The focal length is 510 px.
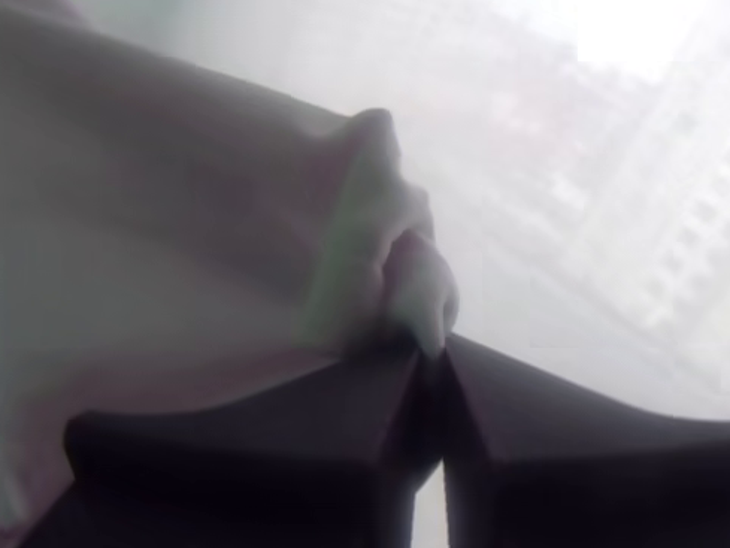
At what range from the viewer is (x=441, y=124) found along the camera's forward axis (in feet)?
1.589

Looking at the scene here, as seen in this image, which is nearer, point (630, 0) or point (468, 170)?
point (630, 0)

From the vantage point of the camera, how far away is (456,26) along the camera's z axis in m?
0.439

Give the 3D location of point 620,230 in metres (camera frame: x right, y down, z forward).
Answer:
(0.232, -0.036, 0.426)

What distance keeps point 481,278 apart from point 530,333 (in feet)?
0.250

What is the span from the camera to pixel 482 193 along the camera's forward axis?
0.487m

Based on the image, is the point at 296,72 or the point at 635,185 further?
the point at 296,72

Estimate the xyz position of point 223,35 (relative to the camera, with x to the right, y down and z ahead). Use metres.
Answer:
(-0.187, -0.292, 0.579)

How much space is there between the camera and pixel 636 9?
34.7 centimetres

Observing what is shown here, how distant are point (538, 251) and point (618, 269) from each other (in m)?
0.081

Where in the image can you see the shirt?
[91,199]

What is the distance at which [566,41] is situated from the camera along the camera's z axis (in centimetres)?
39.1

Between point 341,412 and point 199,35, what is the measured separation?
2.180 feet

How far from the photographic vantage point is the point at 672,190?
1.274ft

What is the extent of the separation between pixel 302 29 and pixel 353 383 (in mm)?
539

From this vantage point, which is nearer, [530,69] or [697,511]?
[697,511]

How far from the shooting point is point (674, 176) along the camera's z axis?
38.4 cm

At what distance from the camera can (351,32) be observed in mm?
497
